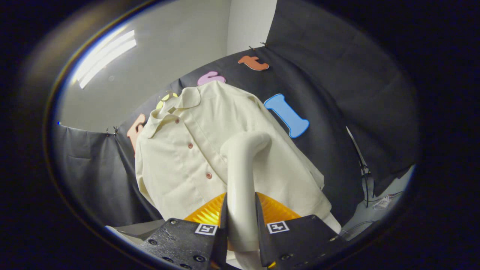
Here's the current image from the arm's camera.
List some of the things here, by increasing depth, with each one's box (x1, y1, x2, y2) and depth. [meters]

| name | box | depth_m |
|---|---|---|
| cream button-up shirt | [135, 81, 339, 233] | 0.272 |
| blue letter cutout | [264, 94, 309, 138] | 0.644 |
| pink letter cutout | [197, 71, 226, 86] | 0.817 |
| orange letter cutout | [238, 56, 269, 71] | 0.833 |

